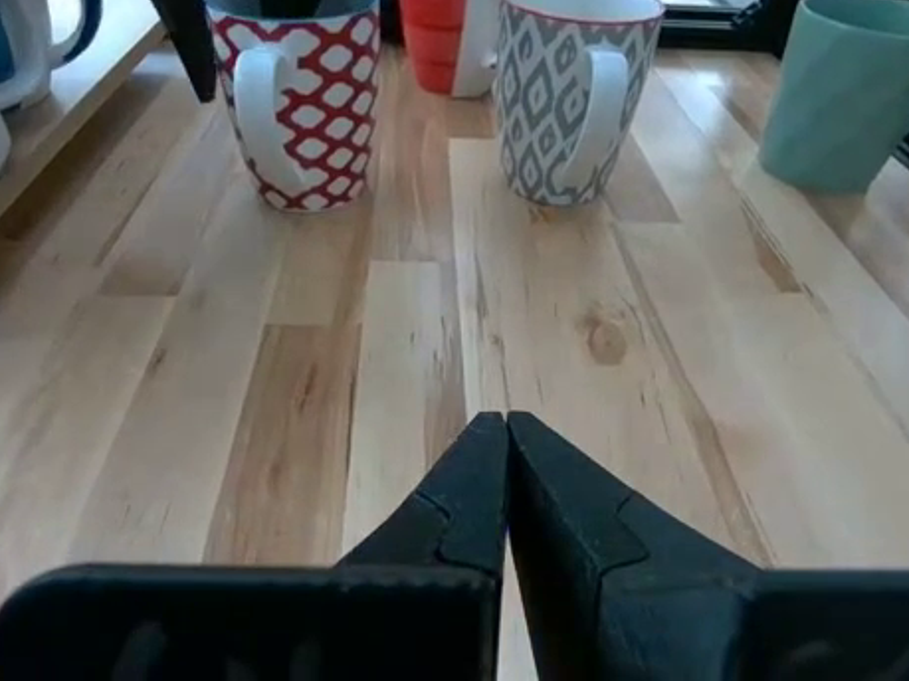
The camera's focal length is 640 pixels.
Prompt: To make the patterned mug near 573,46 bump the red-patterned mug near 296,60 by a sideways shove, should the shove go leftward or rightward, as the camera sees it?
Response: Leftward

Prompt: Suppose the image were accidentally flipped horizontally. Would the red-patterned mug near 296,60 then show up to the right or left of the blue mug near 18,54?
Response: Left

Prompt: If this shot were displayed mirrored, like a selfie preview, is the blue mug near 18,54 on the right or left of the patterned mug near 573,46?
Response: Right

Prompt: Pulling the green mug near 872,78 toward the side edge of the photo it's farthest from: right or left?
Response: Left

